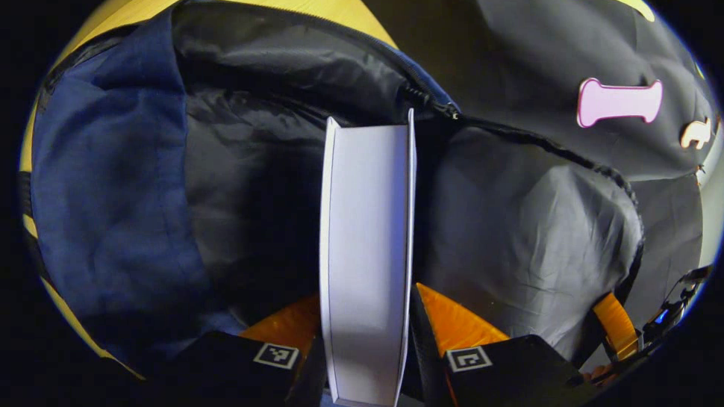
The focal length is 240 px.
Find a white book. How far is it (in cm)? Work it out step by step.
Location: (369, 182)
Edge pixels: (319, 256), (411, 260)
Apparent size = √((411 − 319)² + (260 − 256)²) = 92 px
Physical size ≈ 4.2 cm
Distance from the camera = focal length × physical size / apparent size = 240 × 4.2 / 92 = 11.0 cm
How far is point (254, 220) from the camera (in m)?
0.152
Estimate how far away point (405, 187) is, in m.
0.107
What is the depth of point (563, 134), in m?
0.404
